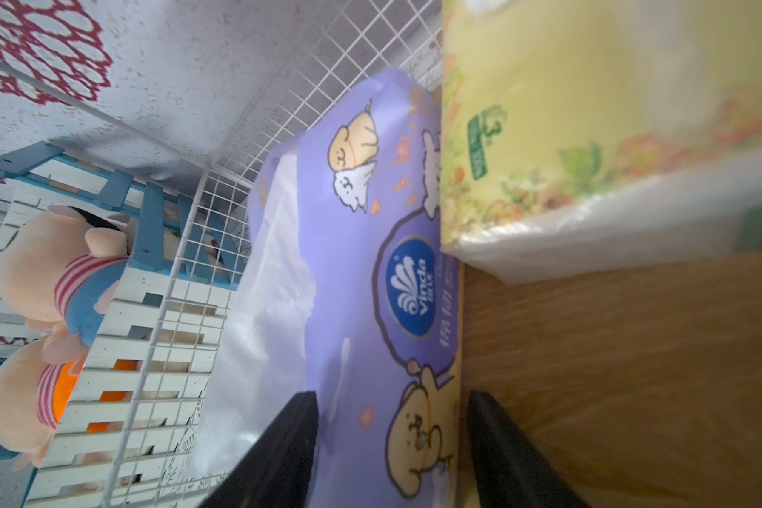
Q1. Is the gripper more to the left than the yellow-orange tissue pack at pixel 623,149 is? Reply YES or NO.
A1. YES

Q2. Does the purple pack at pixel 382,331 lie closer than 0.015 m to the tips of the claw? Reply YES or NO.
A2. NO

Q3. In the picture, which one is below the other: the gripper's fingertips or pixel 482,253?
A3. the gripper's fingertips

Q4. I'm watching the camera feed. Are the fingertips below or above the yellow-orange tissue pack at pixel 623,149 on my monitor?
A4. below

